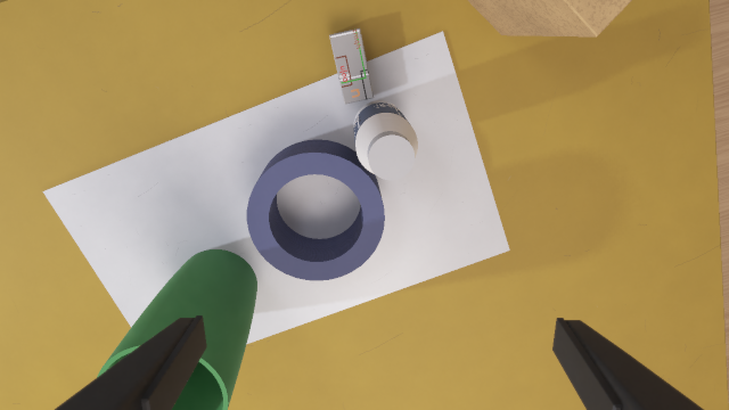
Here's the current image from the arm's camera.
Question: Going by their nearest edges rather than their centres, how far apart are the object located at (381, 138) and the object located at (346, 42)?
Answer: about 4 millimeters

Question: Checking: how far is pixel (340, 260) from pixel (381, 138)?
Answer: about 135 millimeters

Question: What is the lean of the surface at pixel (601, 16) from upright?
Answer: about 90 degrees

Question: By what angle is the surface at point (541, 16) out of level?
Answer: about 90 degrees

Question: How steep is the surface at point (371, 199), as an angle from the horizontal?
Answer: about 0 degrees

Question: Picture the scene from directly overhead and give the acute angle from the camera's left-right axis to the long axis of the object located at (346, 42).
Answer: about 78 degrees

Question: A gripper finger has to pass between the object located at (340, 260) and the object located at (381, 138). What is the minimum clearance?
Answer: about 8 millimeters

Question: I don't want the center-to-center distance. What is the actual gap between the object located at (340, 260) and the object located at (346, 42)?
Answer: about 35 millimeters

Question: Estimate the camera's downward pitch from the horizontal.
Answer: about 70 degrees

